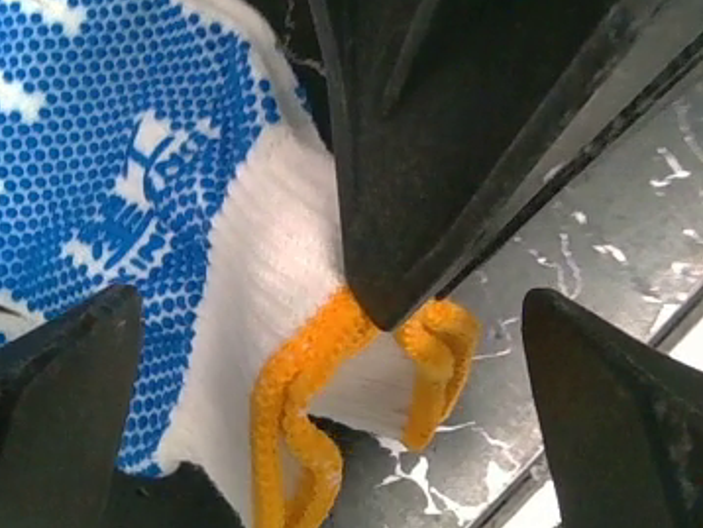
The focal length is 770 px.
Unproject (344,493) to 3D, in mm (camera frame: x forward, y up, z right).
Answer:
(218, -63, -2)

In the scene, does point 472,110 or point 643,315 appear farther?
point 643,315

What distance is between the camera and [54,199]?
8.64 inches

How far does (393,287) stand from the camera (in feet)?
0.406

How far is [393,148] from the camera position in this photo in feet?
0.373

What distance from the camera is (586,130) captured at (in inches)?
3.61

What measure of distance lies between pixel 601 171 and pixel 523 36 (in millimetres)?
141

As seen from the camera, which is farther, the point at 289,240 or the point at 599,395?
the point at 289,240

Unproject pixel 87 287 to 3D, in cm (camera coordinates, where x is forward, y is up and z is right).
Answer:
(21.5, -0.6, -7.4)

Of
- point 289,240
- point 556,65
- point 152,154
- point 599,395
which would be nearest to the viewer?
point 556,65

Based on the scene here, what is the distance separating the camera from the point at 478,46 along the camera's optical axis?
96 millimetres

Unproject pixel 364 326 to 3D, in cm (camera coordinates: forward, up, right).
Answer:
(13.1, -1.0, 0.2)

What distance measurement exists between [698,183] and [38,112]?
19.2 centimetres

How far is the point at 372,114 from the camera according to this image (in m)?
0.115

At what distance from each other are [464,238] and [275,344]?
0.039 m

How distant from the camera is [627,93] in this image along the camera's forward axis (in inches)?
3.43

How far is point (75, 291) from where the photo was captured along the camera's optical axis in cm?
21.7

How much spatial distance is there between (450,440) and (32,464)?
140mm

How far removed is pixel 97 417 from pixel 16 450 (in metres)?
0.030

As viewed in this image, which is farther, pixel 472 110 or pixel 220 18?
pixel 220 18

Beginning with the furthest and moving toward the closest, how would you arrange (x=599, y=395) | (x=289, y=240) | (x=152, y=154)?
(x=152, y=154) > (x=289, y=240) > (x=599, y=395)

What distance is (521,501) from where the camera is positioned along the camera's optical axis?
0.218 meters
